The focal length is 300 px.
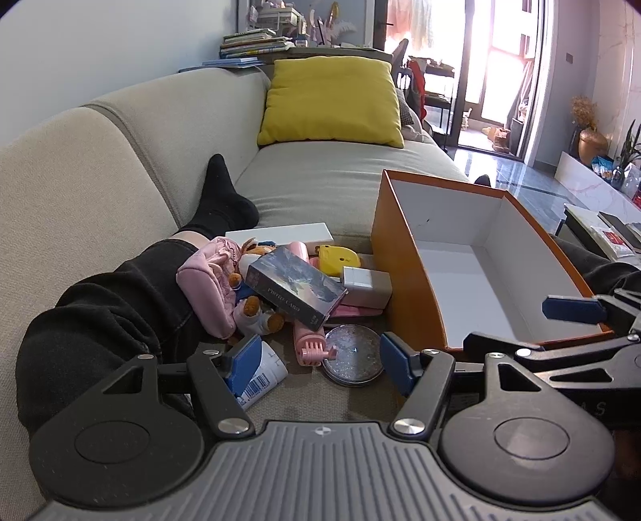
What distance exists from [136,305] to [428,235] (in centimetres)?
41.4

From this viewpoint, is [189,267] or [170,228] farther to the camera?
[170,228]

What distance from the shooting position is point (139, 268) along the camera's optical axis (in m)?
0.258

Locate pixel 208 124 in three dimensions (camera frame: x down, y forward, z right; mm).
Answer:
(-313, 569, -257)

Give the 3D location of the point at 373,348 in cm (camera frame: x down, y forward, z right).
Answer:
(8.6, 29.8, 5.0)

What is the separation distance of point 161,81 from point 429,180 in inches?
21.99

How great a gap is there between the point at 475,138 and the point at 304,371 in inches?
121.25

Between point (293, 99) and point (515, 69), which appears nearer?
point (293, 99)

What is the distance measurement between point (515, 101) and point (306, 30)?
240.5 cm

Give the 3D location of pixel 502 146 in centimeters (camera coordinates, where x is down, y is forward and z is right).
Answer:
(-118.9, 240.5, 177.7)

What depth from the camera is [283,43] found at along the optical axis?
979 millimetres

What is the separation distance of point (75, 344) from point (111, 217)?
0.714 feet

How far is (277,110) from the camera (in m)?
0.850

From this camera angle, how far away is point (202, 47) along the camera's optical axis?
84.2 cm

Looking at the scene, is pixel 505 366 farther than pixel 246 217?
No

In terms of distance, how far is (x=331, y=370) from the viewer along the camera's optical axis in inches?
10.90

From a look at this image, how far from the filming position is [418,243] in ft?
1.491

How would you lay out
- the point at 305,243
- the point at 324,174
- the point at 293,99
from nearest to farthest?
1. the point at 305,243
2. the point at 324,174
3. the point at 293,99

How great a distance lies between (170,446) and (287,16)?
1.730 meters

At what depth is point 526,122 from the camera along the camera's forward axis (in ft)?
6.626

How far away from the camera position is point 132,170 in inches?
13.90

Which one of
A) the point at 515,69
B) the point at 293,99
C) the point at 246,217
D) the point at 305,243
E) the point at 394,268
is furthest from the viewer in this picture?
the point at 515,69

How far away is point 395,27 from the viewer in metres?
2.029
